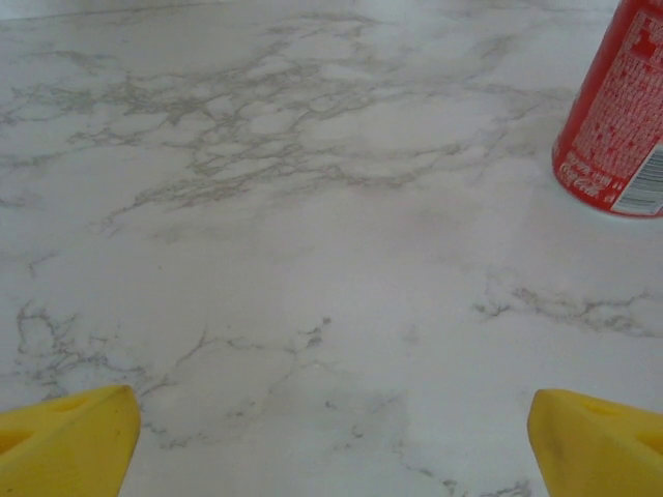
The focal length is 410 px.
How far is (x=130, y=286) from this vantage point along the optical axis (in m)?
0.196

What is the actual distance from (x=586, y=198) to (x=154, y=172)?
23.6 cm

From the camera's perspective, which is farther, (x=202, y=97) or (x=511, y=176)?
(x=202, y=97)

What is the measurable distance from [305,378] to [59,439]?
4.02 inches

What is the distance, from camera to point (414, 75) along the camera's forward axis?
0.288 m

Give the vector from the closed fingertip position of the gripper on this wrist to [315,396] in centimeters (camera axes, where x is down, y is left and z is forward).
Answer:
(2.0, 0.7, 6.5)

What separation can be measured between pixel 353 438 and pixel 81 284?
15.0 cm

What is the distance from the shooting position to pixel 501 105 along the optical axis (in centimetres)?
26.0

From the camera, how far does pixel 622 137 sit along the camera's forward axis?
0.548ft

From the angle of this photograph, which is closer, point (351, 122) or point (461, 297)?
point (461, 297)

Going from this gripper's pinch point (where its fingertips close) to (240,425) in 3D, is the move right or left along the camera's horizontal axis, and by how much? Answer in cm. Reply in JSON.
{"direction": "left", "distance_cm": 3.5}

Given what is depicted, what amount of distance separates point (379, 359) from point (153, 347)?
9.7 centimetres

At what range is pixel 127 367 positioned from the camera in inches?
6.74

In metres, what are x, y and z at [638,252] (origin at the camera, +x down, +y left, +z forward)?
(0.000, -0.142, 0.187)

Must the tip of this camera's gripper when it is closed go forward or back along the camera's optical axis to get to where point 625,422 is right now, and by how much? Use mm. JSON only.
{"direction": "back", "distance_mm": 20}

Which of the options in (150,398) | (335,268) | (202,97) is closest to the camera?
(150,398)

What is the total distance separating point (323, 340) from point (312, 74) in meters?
0.211

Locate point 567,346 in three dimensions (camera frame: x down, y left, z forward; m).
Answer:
(0.038, -0.095, 0.163)

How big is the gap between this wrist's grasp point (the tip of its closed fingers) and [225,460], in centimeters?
7.7

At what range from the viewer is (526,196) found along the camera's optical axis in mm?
212

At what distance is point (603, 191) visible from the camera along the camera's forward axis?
18.7cm

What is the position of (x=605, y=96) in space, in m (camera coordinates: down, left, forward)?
(-0.064, -0.113, 0.166)

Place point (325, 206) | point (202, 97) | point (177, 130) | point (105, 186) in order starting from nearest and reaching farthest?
point (325, 206) → point (105, 186) → point (177, 130) → point (202, 97)

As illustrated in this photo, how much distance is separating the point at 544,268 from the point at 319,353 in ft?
0.358

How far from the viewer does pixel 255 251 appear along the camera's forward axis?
20.4 cm

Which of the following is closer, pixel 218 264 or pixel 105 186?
pixel 218 264

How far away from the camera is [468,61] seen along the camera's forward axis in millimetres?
294
